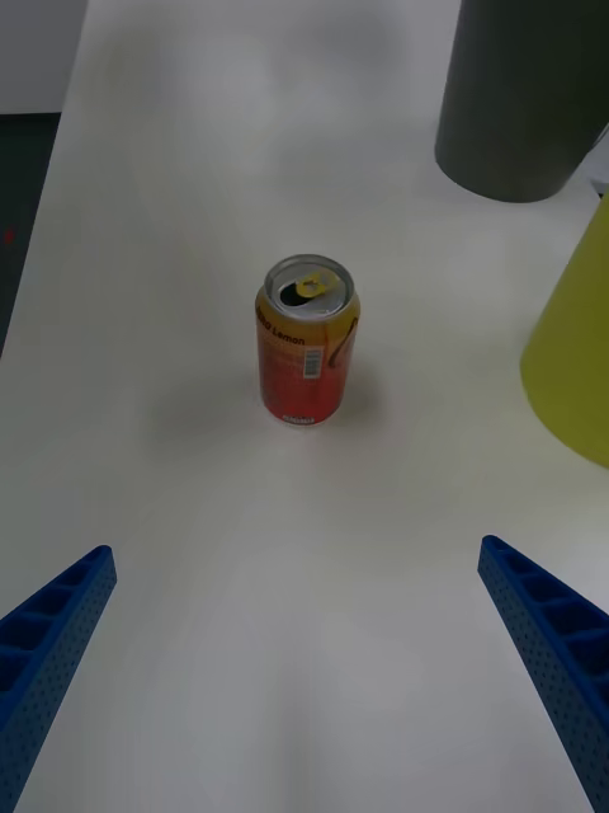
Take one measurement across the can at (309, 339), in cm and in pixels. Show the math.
Physical span ≈ 6.0 cm
Endpoints: (258, 339), (353, 339)
Span in the image = 353 − 258 = 95 px
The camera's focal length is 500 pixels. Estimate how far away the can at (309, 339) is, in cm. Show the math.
Depth = focal length × physical span / span in the image = 500 × 6.0 / 95 = 31.6 cm
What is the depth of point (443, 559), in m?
0.339
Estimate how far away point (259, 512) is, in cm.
34.9
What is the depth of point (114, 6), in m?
0.712
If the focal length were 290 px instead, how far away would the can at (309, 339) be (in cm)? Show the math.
Depth = focal length × physical span / span in the image = 290 × 6.0 / 95 = 18.3 cm
